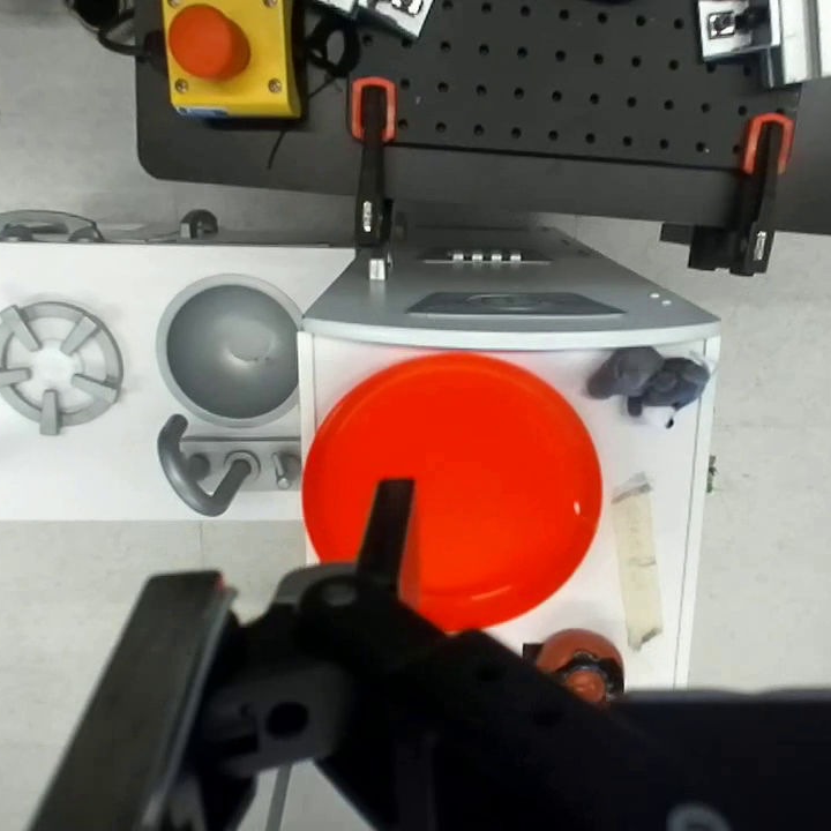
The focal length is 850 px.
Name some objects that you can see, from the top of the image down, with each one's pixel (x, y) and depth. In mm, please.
black orange clamp: [373, 99]; 544 mm
black orange clamp: [743, 247]; 568 mm
red plate: [506, 473]; 528 mm

